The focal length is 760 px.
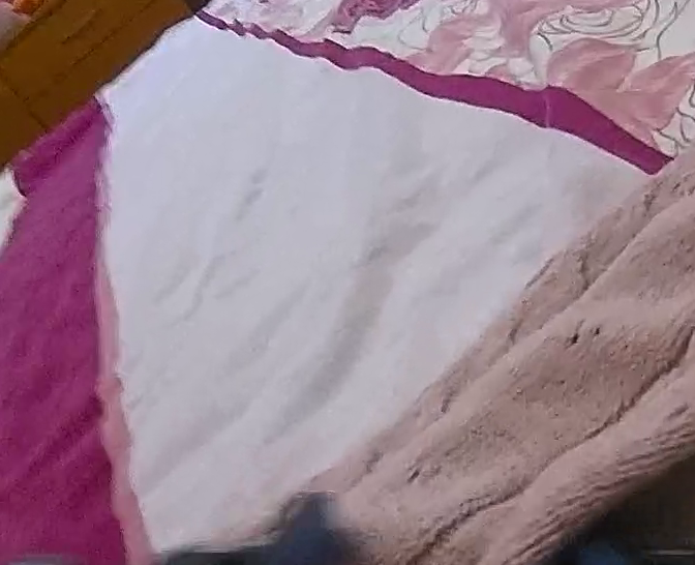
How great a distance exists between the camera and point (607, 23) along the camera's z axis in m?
0.263

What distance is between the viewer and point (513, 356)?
0.594ft

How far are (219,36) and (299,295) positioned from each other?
2.354 ft

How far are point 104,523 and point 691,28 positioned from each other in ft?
0.851

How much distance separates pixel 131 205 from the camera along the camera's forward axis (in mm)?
535

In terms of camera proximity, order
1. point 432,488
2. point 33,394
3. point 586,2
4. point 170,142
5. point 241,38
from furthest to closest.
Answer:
point 241,38 → point 170,142 → point 33,394 → point 586,2 → point 432,488

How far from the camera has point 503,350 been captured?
0.617ft

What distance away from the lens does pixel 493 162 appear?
0.257m

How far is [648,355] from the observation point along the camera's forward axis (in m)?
0.153

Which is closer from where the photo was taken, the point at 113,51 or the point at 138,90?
the point at 138,90

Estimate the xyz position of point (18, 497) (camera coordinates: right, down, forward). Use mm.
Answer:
(-151, 93, 317)

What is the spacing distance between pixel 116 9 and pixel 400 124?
2000 mm

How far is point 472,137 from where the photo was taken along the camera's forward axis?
279mm

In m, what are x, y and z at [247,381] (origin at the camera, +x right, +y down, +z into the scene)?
(-0.034, 0.033, 0.257)

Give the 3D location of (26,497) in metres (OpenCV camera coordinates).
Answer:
(-0.143, 0.091, 0.310)

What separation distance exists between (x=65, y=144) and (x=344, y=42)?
76.0 centimetres

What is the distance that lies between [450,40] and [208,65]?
1.491 feet

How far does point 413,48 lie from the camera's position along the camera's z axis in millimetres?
402

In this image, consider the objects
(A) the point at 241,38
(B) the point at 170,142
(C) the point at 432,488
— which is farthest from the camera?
(A) the point at 241,38

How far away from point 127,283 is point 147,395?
0.131 metres

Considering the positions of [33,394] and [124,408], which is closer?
[124,408]

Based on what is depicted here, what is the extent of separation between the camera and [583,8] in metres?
0.282

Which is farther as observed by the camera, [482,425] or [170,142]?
[170,142]
